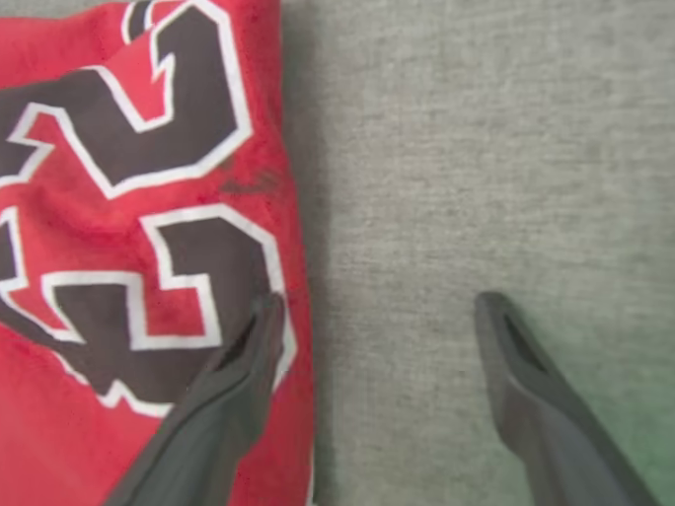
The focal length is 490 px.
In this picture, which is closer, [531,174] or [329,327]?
[531,174]

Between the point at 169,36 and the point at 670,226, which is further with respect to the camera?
the point at 169,36

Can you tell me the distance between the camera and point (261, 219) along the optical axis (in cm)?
10.5

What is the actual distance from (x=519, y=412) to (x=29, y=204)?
0.353 ft

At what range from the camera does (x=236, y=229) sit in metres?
0.104

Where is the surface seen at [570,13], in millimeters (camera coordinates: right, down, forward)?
(42, -43, 85)

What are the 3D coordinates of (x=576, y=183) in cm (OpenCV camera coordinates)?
(4.3, -1.3, 8.4)

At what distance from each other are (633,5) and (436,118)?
3.9 cm

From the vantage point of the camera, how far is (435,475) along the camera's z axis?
0.102 metres

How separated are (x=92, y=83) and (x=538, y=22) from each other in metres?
0.103

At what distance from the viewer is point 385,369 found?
0.350ft

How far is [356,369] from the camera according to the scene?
0.111 meters

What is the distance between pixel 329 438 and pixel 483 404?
0.041 metres

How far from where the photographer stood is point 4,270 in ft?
0.352

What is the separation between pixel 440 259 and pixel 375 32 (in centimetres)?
5.1

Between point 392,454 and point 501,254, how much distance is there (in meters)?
0.052

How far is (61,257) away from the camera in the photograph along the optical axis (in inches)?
4.04

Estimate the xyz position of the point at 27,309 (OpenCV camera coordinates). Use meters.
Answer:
(-0.067, 0.012, 0.108)

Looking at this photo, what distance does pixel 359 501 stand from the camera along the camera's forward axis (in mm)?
113

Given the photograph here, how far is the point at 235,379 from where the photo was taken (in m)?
0.081
